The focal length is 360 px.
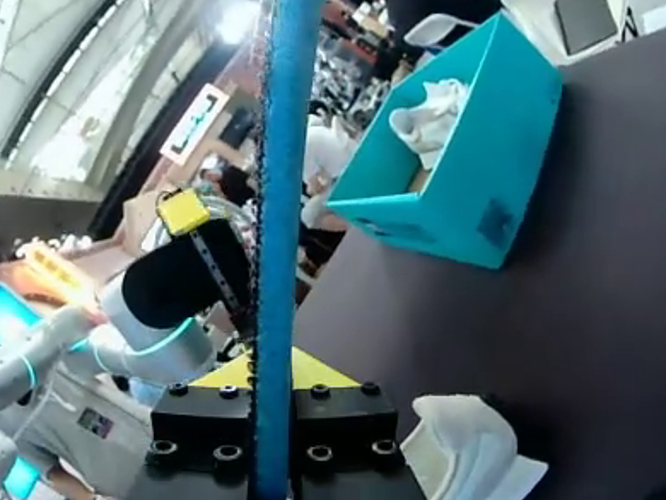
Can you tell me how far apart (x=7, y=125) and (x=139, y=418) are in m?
5.529

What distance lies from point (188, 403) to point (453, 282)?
0.428m

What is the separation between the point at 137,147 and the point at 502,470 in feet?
24.898

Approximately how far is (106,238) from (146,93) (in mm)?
3010

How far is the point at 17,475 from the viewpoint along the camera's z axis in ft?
3.150

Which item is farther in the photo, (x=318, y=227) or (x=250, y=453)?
(x=318, y=227)

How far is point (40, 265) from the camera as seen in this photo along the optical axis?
3.857 meters

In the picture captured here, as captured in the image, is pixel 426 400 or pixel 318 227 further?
pixel 318 227

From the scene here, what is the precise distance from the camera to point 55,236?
17.906 feet

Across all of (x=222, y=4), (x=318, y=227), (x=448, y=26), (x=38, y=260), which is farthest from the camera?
(x=222, y=4)

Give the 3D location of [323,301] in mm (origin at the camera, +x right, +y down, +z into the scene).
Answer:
(-20, 117, 820)

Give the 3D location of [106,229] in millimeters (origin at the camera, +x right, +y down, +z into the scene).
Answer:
(-4499, -343, 6178)

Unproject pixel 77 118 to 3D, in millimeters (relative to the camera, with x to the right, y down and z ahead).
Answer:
(-4398, -2260, 4802)

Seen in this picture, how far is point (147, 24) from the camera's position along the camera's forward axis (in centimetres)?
478.7

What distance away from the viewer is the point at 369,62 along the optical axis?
14.914 ft

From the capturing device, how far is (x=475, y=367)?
34.3 cm

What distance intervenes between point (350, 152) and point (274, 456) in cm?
235.5

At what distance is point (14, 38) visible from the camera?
2720mm

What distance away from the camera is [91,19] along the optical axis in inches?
153.66

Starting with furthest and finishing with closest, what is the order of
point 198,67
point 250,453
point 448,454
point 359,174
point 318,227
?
point 198,67
point 318,227
point 359,174
point 448,454
point 250,453

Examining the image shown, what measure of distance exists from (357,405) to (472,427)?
17.5 cm

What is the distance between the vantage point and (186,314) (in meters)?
0.289

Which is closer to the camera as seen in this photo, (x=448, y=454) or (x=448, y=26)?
(x=448, y=454)
